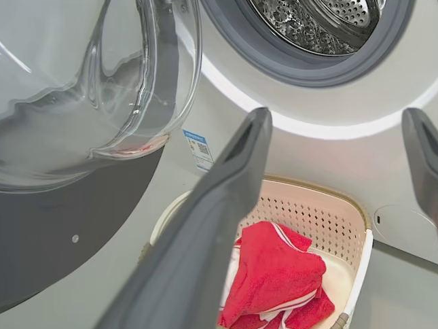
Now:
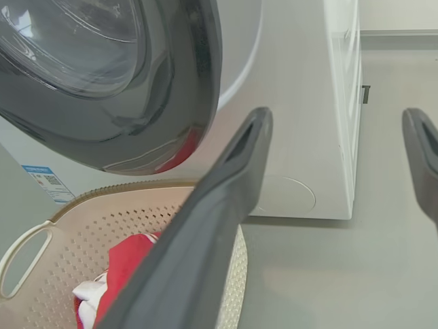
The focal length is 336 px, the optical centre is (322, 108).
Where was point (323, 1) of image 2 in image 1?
out of view
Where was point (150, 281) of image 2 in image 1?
on the gripper
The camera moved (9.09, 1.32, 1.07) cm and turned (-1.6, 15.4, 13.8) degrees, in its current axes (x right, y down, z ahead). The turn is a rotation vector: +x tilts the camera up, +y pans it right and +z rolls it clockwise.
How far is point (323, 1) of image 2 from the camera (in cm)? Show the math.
Same point in image 1: out of view, so can't triangulate
Estimated depth ≈ 33.7 cm
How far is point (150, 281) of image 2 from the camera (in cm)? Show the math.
Same point in image 1: it moves with the camera, so can't triangulate
Estimated depth ≈ 5.8 cm
